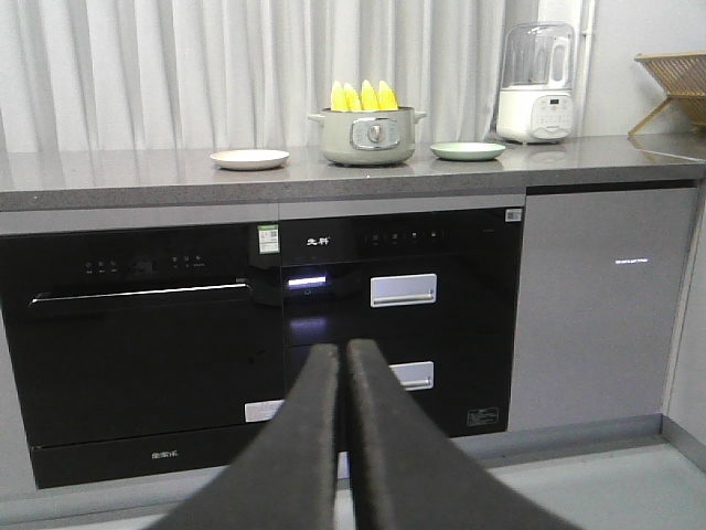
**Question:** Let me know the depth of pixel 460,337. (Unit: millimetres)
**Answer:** 1374 mm.

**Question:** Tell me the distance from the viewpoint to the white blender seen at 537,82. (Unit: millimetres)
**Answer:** 1740 mm.

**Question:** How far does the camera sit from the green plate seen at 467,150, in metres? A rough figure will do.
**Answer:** 1.39 m.

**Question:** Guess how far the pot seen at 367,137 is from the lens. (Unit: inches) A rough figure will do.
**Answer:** 50 in.

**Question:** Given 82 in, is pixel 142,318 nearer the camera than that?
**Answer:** Yes.

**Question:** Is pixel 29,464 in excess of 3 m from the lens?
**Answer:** No.

